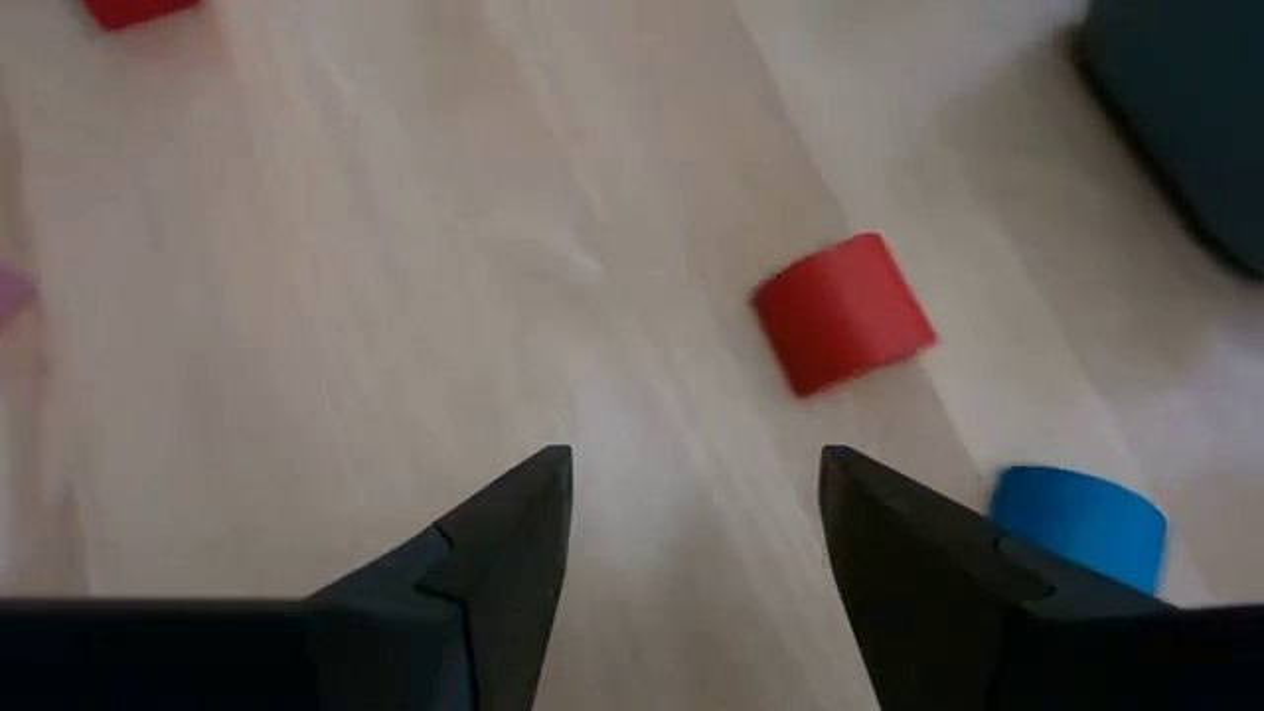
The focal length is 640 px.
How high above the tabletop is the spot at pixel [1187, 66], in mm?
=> 26 mm.
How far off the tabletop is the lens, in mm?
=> 140 mm.
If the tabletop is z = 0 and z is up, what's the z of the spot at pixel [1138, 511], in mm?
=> 20 mm.
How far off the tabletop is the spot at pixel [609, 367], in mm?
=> 0 mm.
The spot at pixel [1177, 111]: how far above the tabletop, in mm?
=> 18 mm.
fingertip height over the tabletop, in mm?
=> 35 mm.
